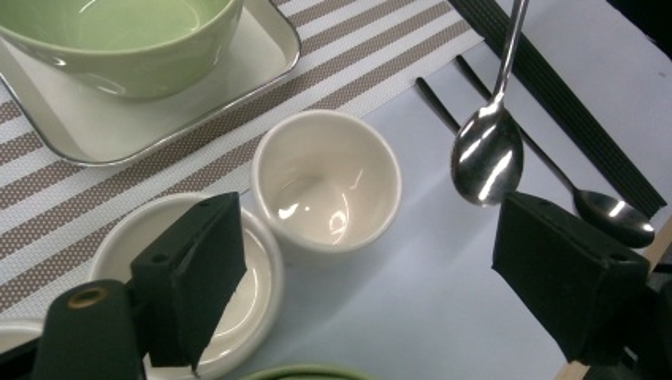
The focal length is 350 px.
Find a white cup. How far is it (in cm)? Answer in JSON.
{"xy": [327, 181], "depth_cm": 20.2}
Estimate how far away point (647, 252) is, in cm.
24.7
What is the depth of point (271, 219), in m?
0.128
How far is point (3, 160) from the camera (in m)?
0.177
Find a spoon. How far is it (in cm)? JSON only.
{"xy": [485, 155], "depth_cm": 16.4}
